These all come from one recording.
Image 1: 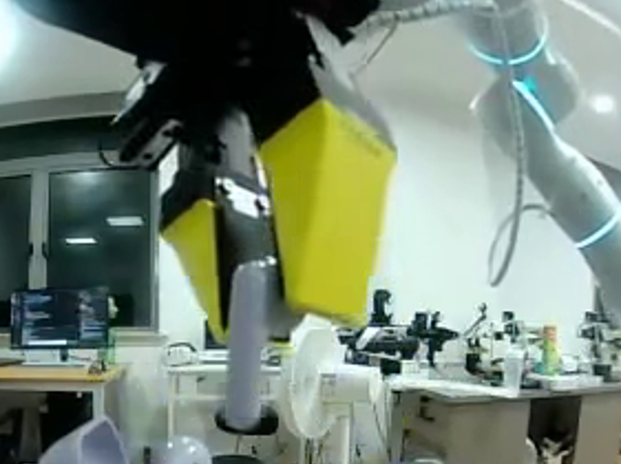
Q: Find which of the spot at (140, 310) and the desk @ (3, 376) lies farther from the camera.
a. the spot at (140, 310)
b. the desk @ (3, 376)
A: a
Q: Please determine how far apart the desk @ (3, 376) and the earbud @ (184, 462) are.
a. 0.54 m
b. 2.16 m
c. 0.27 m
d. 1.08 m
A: b
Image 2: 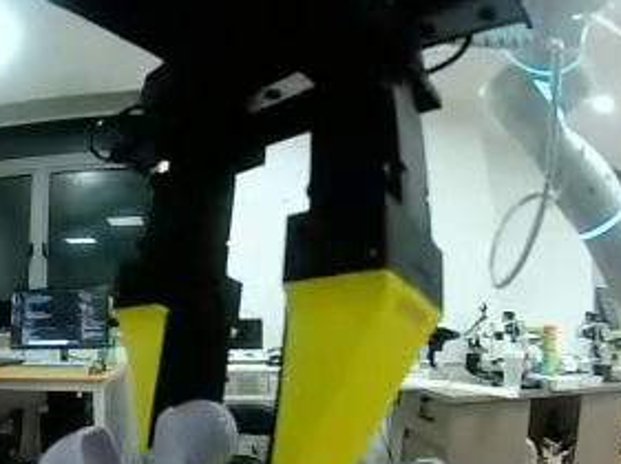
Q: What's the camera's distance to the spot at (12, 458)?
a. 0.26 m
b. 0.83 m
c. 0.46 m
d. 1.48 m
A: d
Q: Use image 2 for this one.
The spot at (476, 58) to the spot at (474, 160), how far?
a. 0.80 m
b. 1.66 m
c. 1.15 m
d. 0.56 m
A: a
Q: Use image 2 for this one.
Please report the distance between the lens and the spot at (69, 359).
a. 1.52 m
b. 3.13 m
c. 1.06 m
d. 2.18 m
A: d
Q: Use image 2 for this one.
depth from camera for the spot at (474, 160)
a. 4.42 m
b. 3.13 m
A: b
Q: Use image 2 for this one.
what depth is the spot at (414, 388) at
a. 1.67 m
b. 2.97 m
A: a
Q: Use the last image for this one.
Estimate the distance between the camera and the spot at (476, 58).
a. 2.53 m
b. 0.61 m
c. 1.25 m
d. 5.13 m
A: a
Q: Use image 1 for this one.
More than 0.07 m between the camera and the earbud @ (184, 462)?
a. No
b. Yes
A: b
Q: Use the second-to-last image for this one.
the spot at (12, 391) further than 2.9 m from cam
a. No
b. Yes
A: a
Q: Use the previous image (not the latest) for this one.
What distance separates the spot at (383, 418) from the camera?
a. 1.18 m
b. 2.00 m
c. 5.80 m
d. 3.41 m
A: b
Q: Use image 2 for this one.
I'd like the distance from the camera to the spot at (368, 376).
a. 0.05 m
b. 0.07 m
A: b
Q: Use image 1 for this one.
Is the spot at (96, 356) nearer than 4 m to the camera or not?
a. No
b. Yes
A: b
